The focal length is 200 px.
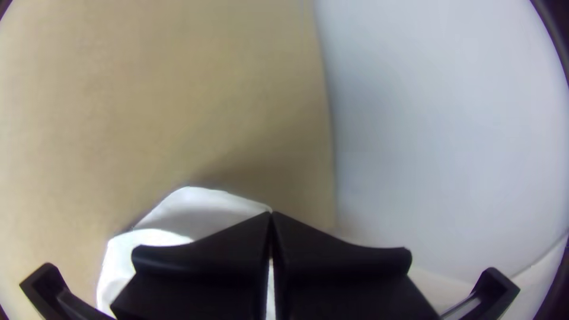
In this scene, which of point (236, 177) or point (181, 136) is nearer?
point (181, 136)

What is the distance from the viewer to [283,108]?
25.2cm

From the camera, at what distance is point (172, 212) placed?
155mm

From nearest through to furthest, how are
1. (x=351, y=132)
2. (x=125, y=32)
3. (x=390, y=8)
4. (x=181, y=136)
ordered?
(x=125, y=32)
(x=181, y=136)
(x=390, y=8)
(x=351, y=132)

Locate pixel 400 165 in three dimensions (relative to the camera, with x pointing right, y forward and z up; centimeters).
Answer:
(40.5, 54.5, -0.5)

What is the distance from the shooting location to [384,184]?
64.8cm

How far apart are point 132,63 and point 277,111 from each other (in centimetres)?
17.4

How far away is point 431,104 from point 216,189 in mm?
489

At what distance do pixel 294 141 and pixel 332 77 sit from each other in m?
0.30

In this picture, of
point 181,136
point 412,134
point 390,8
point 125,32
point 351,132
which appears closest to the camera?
point 125,32

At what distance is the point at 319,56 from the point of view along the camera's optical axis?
0.28m

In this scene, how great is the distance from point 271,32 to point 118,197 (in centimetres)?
21.7

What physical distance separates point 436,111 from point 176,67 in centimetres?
52.2

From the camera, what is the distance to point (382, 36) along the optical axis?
32.8 cm

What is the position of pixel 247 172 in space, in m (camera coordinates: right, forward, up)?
(-0.026, 0.235, -0.010)

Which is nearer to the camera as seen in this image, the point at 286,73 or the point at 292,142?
the point at 286,73

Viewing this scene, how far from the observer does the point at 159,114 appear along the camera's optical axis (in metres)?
0.13

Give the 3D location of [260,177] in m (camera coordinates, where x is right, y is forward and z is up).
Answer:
(-0.012, 0.258, -0.017)

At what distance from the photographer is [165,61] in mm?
122

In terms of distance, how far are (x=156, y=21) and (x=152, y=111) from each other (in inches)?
2.69

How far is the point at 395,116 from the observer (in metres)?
0.45

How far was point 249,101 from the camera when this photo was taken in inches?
8.00

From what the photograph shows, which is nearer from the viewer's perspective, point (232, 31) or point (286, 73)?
point (232, 31)
